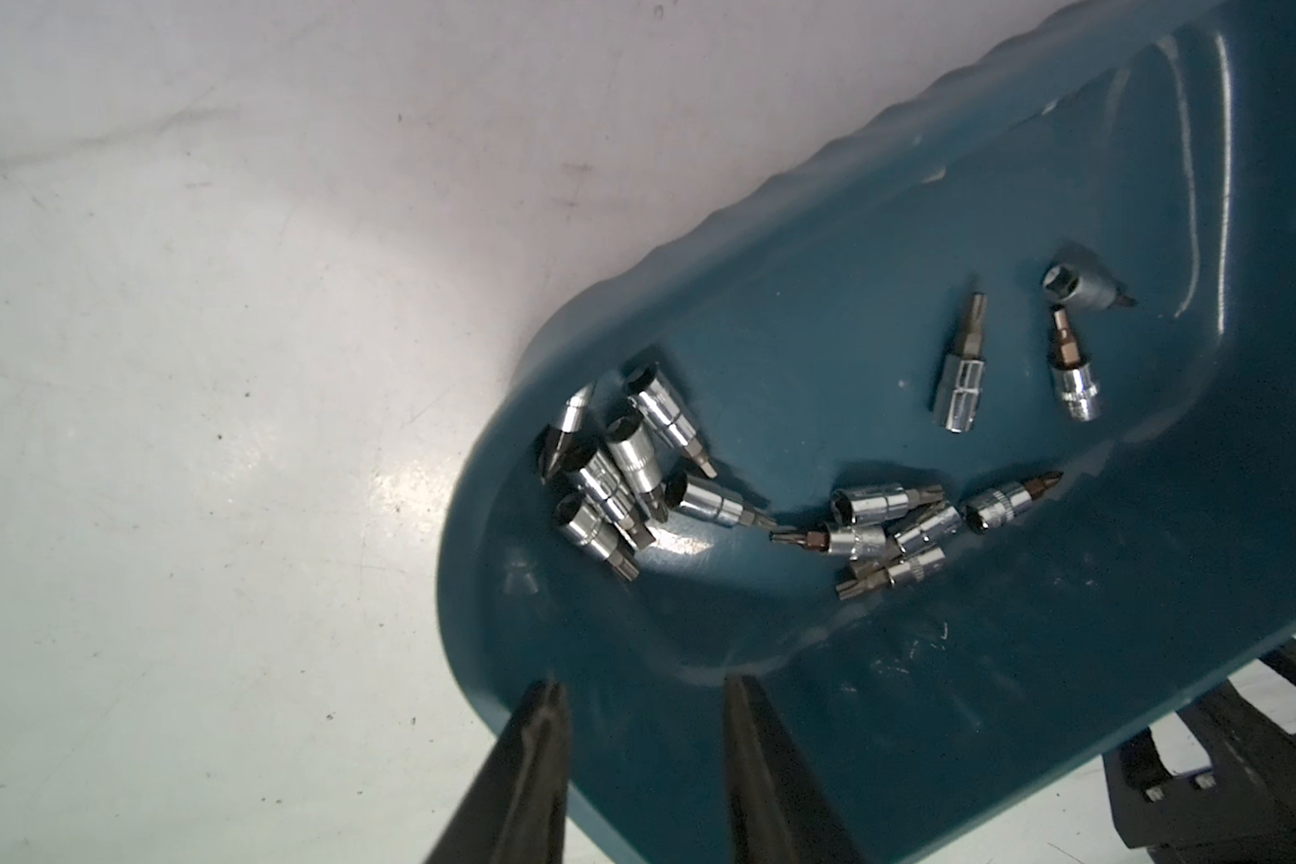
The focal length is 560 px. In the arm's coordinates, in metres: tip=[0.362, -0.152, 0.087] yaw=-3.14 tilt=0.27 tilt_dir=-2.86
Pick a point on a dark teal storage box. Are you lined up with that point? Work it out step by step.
Dark teal storage box: pixel (1180, 133)
Going straight down, the gripper lands at: (553, 484)
Error right in the picture ≈ 0.181 m
Error up in the picture ≈ 0.082 m
Picture right, in the arm's axes = (cos(yaw), sin(yaw)) = (cos(-3.14), sin(-3.14)) = (-1.000, -0.002)
Picture up, in the arm's axes = (-sin(yaw), cos(yaw)) = (0.002, -1.000)
Move = error right × picture right + error up × picture up = 0.181 × (-1.000, -0.002) + 0.082 × (0.002, -1.000) = (-0.181, -0.082) m
Target = tip + move = (0.362, -0.152) + (-0.181, -0.082) = (0.181, -0.234) m
Length of the move = √((-0.181)² + (-0.082)²) = 0.199 m
Lined up (within 0.02 m)? 0.199 ≥ 0.02, so no
